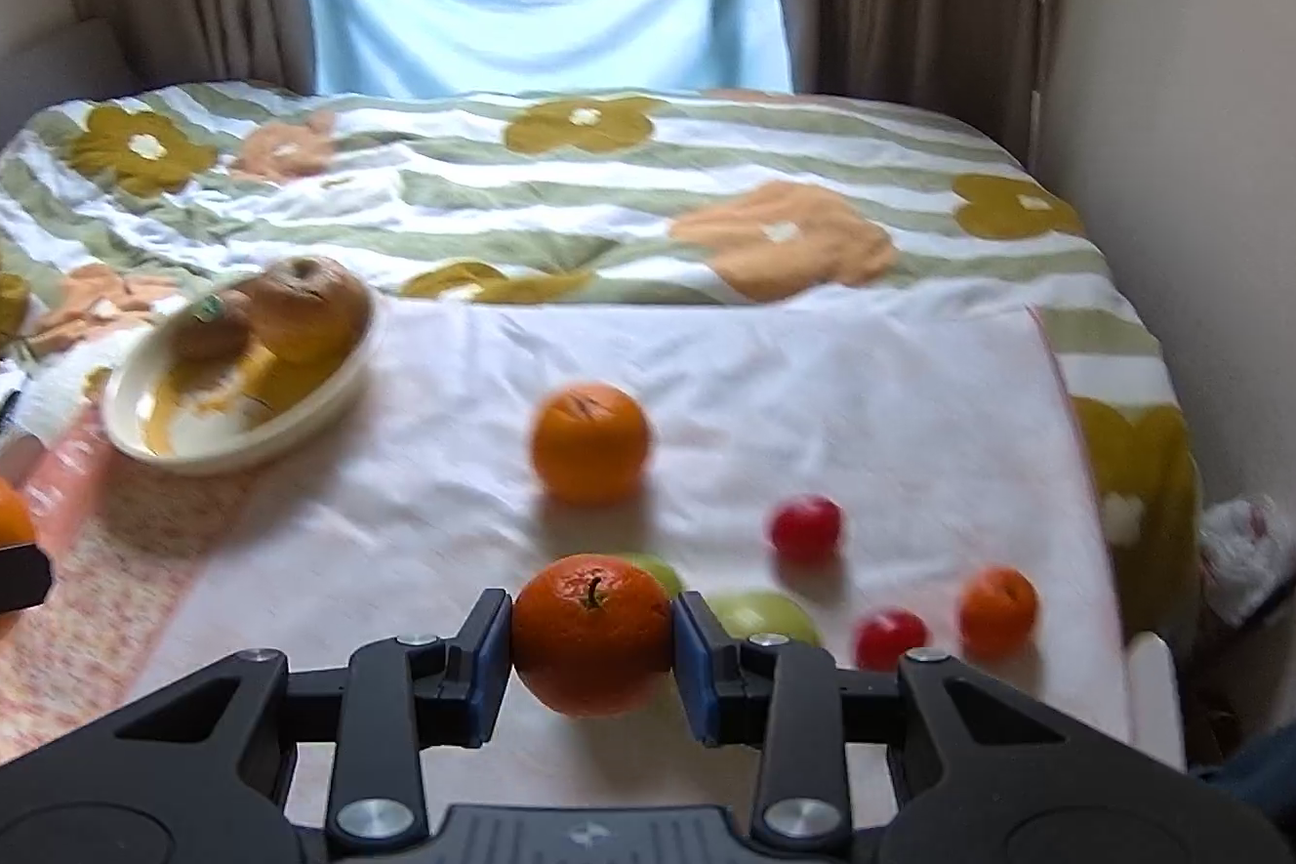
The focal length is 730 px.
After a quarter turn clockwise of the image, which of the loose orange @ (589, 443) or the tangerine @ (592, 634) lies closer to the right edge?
the loose orange
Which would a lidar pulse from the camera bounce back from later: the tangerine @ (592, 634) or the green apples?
the green apples
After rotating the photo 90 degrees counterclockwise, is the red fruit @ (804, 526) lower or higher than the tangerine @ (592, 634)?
higher
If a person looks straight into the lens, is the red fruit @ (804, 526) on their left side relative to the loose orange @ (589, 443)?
yes
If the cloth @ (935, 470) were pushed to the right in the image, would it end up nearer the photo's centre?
no
